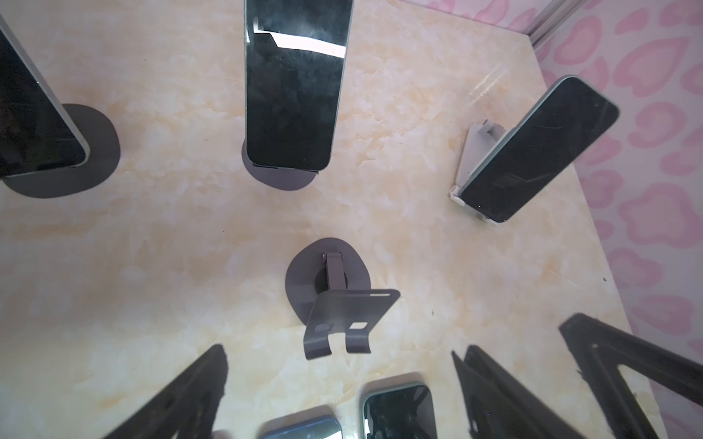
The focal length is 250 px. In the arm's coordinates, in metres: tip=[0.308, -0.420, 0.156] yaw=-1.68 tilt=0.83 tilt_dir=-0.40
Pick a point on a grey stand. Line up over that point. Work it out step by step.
Grey stand: at (335, 302)
Where the gripper would land: (291, 330)
Error right in the picture ≈ 0.017 m
Error up in the picture ≈ 0.021 m
Picture right, in the arm's axes = (cos(yaw), sin(yaw)) = (cos(-1.68), sin(-1.68)) = (-0.109, -0.994)
Picture up, in the arm's axes = (-sin(yaw), cos(yaw)) = (0.994, -0.109)
Move = error right × picture right + error up × picture up = 0.017 × (-0.109, -0.994) + 0.021 × (0.994, -0.109) = (0.019, -0.019) m
Goal = tip + move = (0.308, -0.420) + (0.019, -0.019) = (0.327, -0.439) m
Distance to move = √(0.019² + (-0.019)²) = 0.027 m
Already lined up (within 0.02 m)? 0.027 ≥ 0.02, so no
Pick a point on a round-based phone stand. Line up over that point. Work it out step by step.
Round-based phone stand: at (306, 275)
Where the gripper would land: (291, 330)
Error right in the picture ≈ 0.011 m
Error up in the picture ≈ 0.046 m
Picture right, in the arm's axes = (cos(yaw), sin(yaw)) = (cos(-1.68), sin(-1.68)) = (-0.109, -0.994)
Picture up, in the arm's axes = (-sin(yaw), cos(yaw)) = (0.994, -0.109)
Move = error right × picture right + error up × picture up = 0.011 × (-0.109, -0.994) + 0.046 × (0.994, -0.109) = (0.045, -0.016) m
Goal = tip + move = (0.308, -0.420) + (0.045, -0.016) = (0.353, -0.436) m
Distance to move = √(0.045² + (-0.016)²) = 0.048 m
Already lined up (within 0.02 m)? 0.048 ≥ 0.02, so no
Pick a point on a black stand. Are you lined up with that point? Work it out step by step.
Black stand: at (62, 182)
Where the gripper would land: (291, 330)
Error right in the picture ≈ -0.198 m
Error up in the picture ≈ 0.114 m
Picture right, in the arm's axes = (cos(yaw), sin(yaw)) = (cos(-1.68), sin(-1.68)) = (-0.109, -0.994)
Picture up, in the arm's axes = (-sin(yaw), cos(yaw)) = (0.994, -0.109)
Move = error right × picture right + error up × picture up = -0.198 × (-0.109, -0.994) + 0.114 × (0.994, -0.109) = (0.135, 0.184) m
Goal = tip + move = (0.308, -0.420) + (0.135, 0.184) = (0.443, -0.236) m
Distance to move = √(0.135² + 0.184²) = 0.228 m
Lined up (within 0.02 m)? 0.228 ≥ 0.02, so no
